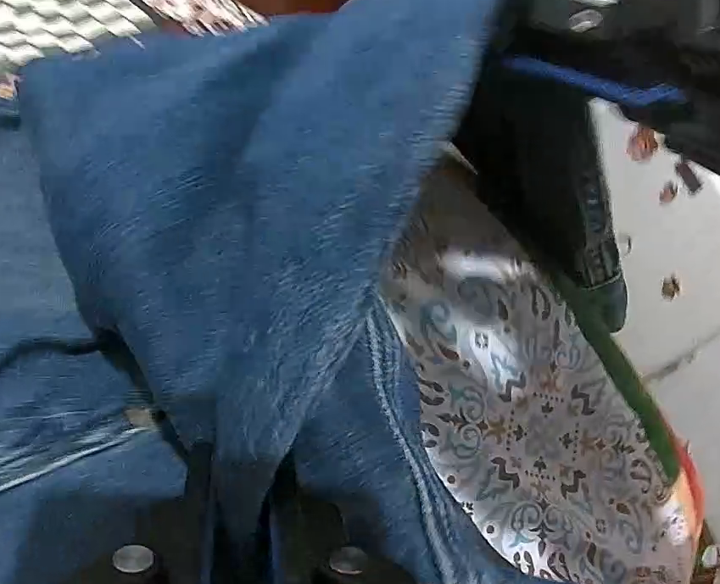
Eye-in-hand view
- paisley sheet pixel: (524, 393)
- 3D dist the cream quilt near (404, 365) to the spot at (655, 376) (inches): Not in view.
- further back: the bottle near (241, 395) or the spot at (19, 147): Not in frame.
